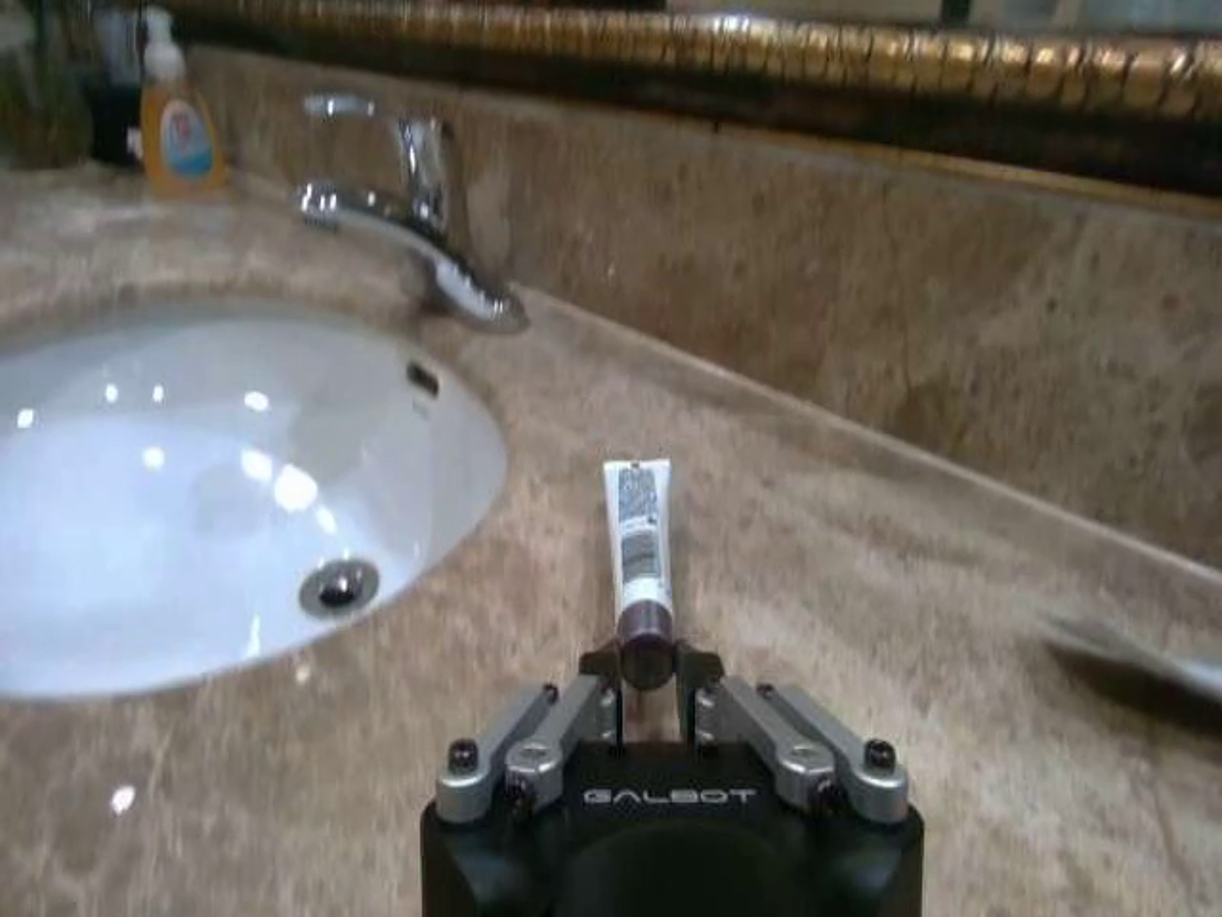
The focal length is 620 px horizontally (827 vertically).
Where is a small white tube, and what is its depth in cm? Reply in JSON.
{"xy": [638, 486], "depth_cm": 26.3}
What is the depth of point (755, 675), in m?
0.248
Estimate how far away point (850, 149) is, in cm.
37.9
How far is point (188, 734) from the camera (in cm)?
21.2
